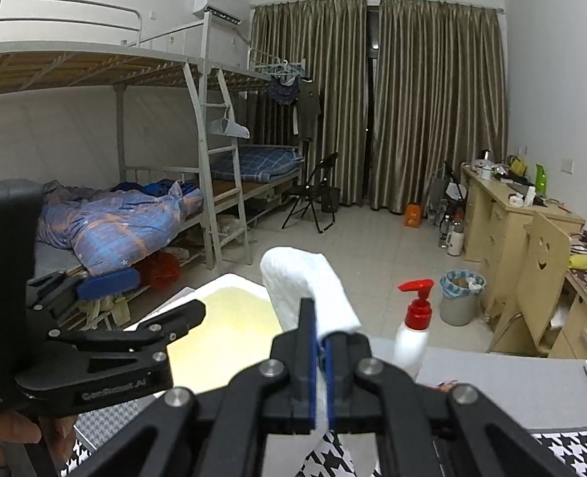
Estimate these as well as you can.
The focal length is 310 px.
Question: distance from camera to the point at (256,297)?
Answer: ~0.33 m

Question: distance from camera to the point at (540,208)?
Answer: ~1.34 m

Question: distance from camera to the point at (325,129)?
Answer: ~3.65 m

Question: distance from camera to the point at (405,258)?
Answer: ~2.46 m

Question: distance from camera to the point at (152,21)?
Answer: ~2.13 m

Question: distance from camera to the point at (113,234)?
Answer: ~1.25 m

